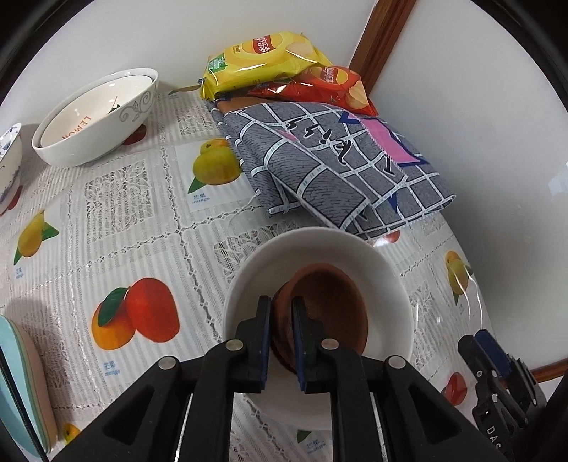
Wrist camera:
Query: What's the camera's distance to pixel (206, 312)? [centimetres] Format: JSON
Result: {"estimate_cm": 15.4}
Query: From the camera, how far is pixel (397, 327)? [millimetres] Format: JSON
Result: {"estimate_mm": 128}
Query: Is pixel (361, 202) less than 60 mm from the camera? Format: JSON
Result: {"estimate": false}
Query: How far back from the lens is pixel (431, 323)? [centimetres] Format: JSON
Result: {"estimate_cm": 19.2}
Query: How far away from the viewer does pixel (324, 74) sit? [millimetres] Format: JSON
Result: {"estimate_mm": 268}
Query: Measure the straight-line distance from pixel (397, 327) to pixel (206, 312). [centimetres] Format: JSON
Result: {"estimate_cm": 13.9}
